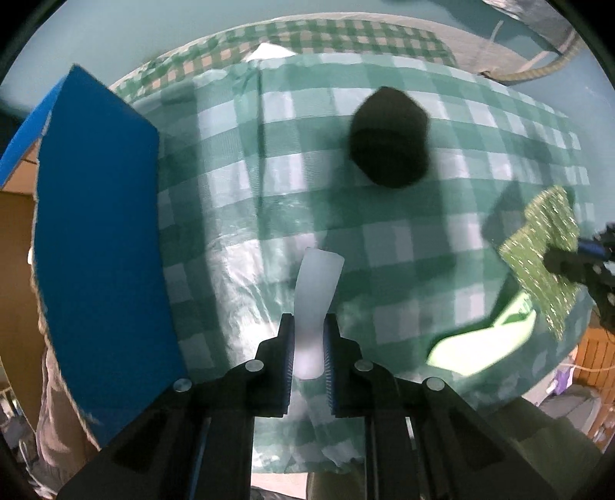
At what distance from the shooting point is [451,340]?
0.530 ft

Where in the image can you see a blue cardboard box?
(100, 245)

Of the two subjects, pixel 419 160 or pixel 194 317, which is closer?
pixel 419 160

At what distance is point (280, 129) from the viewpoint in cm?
15.8

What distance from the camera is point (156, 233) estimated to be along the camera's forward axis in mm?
155

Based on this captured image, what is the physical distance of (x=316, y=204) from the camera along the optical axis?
161 millimetres

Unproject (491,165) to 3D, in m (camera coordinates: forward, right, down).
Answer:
(0.161, 0.178, -0.090)

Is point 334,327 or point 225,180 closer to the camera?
point 334,327

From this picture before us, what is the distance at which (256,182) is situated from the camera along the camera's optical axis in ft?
0.522

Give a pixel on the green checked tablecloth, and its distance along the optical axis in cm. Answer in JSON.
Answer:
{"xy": [384, 237], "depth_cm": 16.2}

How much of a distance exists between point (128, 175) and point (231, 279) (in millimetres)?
107

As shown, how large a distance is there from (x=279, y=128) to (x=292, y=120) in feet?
0.039

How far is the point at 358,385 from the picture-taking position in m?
0.073

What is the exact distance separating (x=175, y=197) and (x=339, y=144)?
0.132 meters

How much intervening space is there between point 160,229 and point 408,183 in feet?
0.606

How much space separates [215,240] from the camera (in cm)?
16.1

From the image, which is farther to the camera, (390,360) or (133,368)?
(390,360)

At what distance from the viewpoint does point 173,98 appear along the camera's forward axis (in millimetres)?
154

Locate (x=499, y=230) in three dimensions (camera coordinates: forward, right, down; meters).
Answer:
(0.163, 0.179, -0.027)

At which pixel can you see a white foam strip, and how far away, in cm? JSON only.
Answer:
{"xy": [317, 287], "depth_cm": 12.1}
